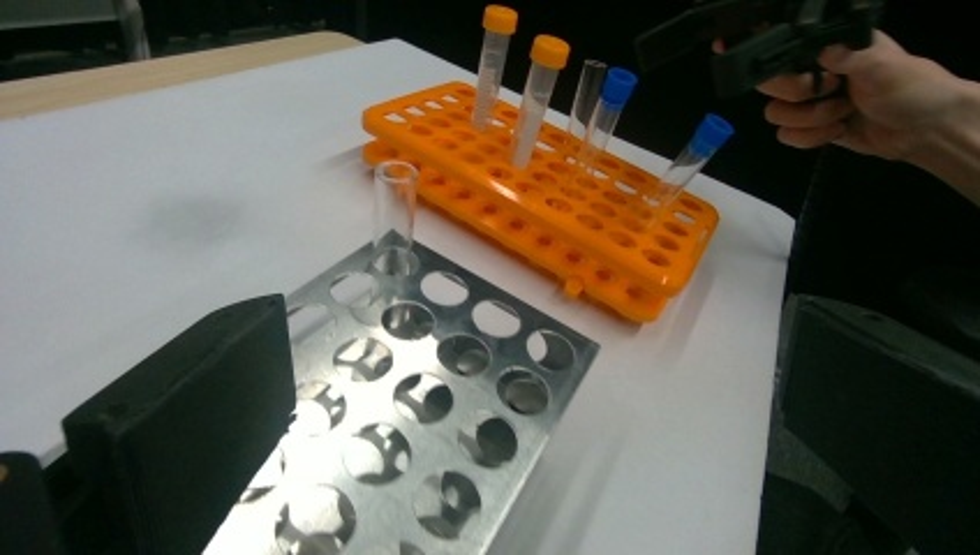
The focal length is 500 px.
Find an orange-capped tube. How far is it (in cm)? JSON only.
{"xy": [548, 49], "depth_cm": 28.1}
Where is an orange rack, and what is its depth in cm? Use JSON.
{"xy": [569, 216], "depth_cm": 30.7}
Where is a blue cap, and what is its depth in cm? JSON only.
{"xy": [620, 79], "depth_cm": 26.9}
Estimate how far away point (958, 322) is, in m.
0.33
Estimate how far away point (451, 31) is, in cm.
128.5
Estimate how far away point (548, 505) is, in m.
0.22
